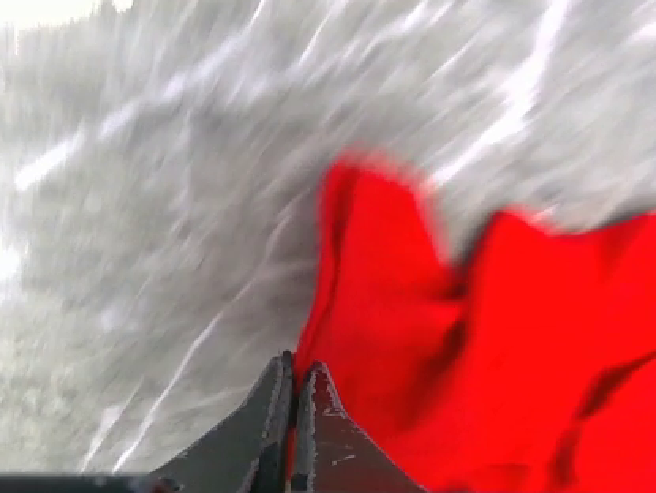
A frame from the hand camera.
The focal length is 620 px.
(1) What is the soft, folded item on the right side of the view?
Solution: It is a piece of cloth.
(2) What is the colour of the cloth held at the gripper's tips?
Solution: The cloth is bright red.
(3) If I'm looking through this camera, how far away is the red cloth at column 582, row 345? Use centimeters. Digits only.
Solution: 26.5
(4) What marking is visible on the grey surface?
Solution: White, marble-like veins
